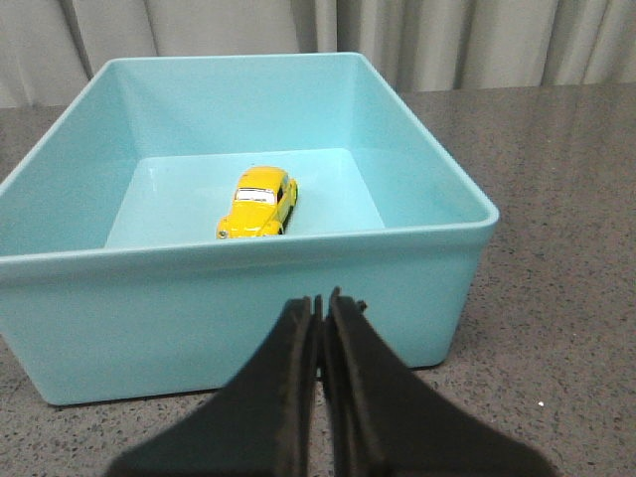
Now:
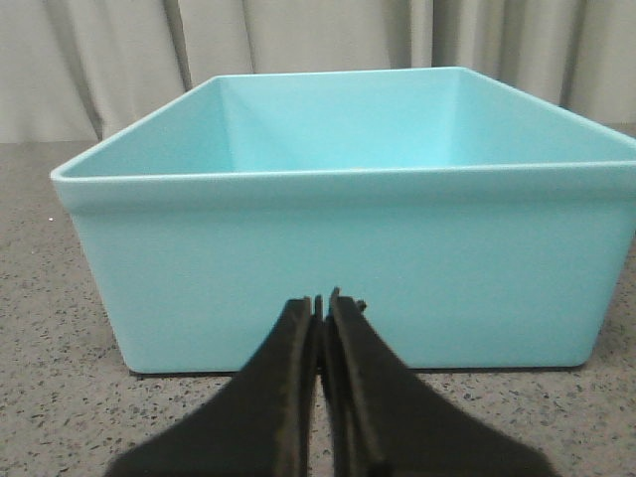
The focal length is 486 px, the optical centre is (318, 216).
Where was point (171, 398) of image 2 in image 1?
[89, 428]
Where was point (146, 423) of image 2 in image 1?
[68, 456]
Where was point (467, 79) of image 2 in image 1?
[363, 67]
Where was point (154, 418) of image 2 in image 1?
[75, 450]
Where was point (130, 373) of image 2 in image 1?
[48, 405]
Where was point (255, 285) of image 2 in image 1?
[159, 332]
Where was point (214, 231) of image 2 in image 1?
[114, 294]
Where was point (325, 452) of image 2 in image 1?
hidden
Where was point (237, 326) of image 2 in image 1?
[145, 363]
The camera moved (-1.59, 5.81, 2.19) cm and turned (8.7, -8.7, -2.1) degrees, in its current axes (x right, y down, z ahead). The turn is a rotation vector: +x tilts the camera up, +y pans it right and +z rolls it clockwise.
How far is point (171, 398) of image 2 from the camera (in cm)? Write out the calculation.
Same point in image 1: (89, 428)
Lens distortion: small
With the camera's turn undone = (89, 428) rotated by (-8.7, 8.7, 2.1) degrees = (151, 499)
Parallax in y = 499 - 398 = 101 px
Pixels from centre = 499 - 216 = 283 px
Depth = (focal length · move down - pixels from centre · move ahead) / parallax = (486 · 5.81 - 283 · 2.19) / 101 = (2823.66 - 619.77) / 101 = 2203.89 / 101 = 21.8 cm
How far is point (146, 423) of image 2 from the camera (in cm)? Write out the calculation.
Same point in image 1: (68, 456)
Lens distortion: small
With the camera's turn undone = (68, 456) rotated by (-8.7, 8.7, 2.1) degrees = (128, 527)
Parallax in y = 527 - 423 = 104 px
Pixels from centre = 527 - 216 = 311 px
Depth = (focal length · move down - pixels from centre · move ahead) / parallax = (486 · 5.81 - 311 · 2.19) / 104 = (2823.66 - 681.09) / 104 = 2142.57 / 104 = 20.6 cm
